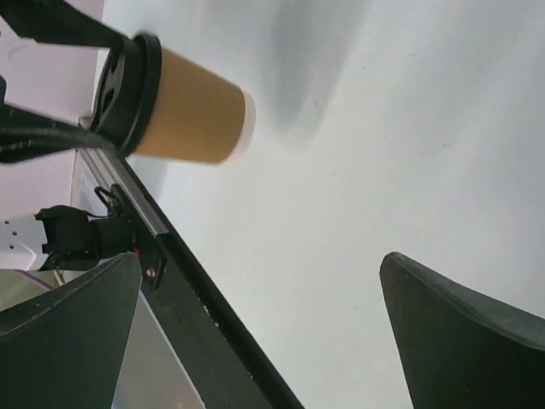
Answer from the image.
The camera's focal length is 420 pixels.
sensor-to-spot at (543, 342) distance: 0.070 meters
viewer distance to the spot at (85, 313): 0.104 meters
spatial distance the spot at (433, 8) to the spot at (171, 323): 0.507 meters
